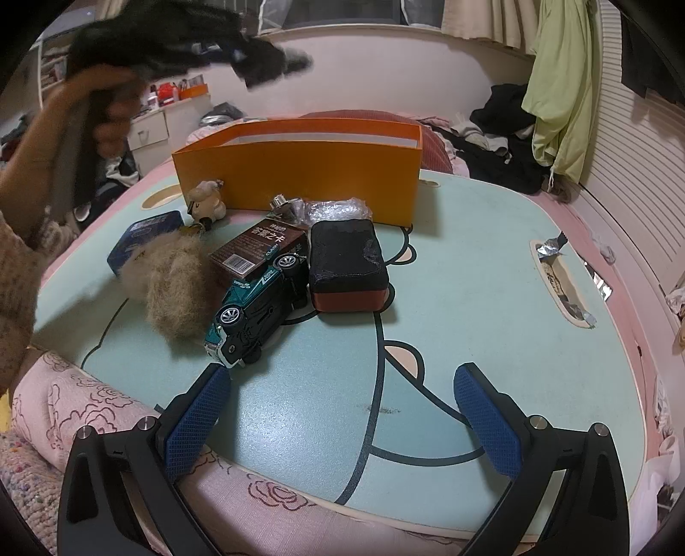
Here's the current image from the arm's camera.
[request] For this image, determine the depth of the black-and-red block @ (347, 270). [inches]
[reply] 5.1 inches
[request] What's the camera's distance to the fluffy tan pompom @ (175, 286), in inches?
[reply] 4.5 inches
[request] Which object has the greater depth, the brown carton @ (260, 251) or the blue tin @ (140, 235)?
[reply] The blue tin
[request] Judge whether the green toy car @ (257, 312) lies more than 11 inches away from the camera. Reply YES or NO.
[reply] NO
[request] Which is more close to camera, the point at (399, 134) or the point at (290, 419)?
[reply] The point at (290, 419)
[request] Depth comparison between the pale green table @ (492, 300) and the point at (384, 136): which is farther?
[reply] The point at (384, 136)
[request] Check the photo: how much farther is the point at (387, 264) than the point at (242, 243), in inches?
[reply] 1.0 inches
